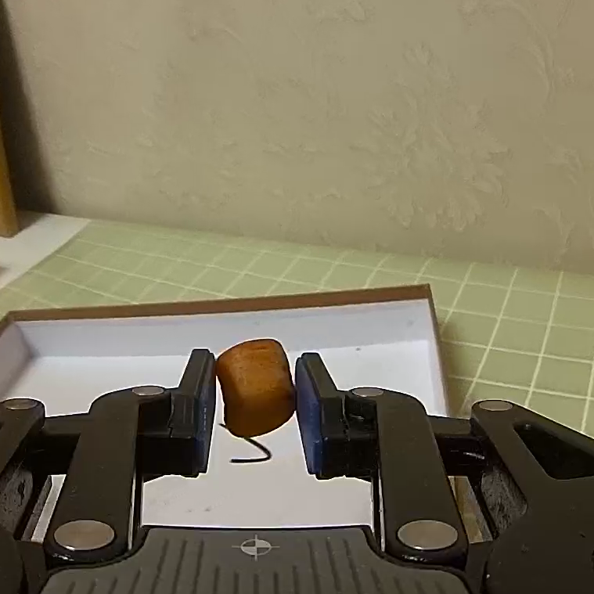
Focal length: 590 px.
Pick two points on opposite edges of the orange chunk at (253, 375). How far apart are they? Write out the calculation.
Real size ~ 2.2 cm
Endpoints: (248, 340), (264, 434)
Apparent size = sqrt((264 - 248)**2 + (434 - 340)**2) = 95 px
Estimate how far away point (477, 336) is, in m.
0.38
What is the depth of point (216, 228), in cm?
64.0
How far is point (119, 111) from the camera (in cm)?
64.8
